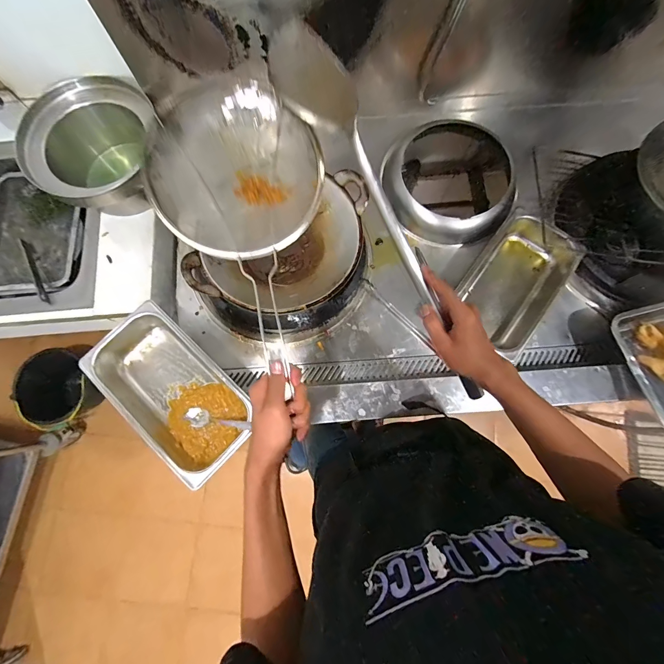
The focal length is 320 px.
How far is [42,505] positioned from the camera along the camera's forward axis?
4.109 ft

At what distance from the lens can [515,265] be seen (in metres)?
0.76

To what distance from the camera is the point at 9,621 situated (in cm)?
115.5

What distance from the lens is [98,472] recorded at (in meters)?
1.40

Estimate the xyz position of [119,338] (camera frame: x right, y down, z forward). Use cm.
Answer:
(-41.9, 1.3, 63.8)

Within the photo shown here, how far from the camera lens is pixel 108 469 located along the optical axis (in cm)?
141.6

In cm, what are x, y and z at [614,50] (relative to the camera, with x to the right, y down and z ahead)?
(58.8, -58.6, 67.5)

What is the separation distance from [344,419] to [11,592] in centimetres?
149.5

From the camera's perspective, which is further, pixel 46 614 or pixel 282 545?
pixel 46 614

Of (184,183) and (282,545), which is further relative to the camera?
(184,183)

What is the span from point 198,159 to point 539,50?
0.88 m

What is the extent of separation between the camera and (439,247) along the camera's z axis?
2.518 feet

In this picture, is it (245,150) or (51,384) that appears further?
(51,384)

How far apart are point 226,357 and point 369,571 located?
22.49 inches

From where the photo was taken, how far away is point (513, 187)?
761 mm

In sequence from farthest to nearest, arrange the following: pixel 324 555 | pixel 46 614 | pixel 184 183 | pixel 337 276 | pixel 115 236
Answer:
pixel 46 614
pixel 115 236
pixel 337 276
pixel 184 183
pixel 324 555

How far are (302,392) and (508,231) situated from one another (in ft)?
1.97

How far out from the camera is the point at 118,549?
4.366 feet

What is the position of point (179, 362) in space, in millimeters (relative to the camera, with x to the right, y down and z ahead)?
(-315, 63, 668)

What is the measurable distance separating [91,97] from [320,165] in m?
0.63

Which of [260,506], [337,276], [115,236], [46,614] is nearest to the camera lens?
[260,506]

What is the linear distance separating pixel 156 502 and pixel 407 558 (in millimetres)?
1505

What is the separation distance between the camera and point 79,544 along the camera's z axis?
1.31 metres
